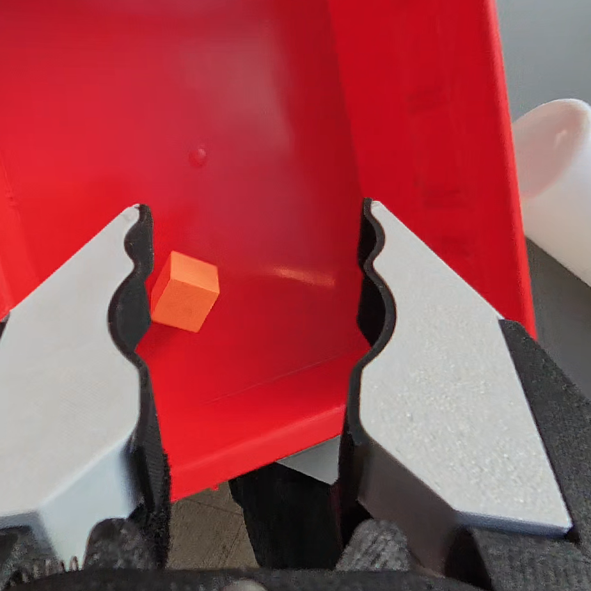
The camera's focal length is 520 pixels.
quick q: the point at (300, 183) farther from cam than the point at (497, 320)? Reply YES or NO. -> YES
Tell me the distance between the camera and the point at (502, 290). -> 238 millimeters
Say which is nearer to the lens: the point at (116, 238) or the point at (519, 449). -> the point at (519, 449)
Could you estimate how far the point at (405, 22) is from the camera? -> 231 millimeters
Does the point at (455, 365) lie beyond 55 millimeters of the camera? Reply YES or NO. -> YES
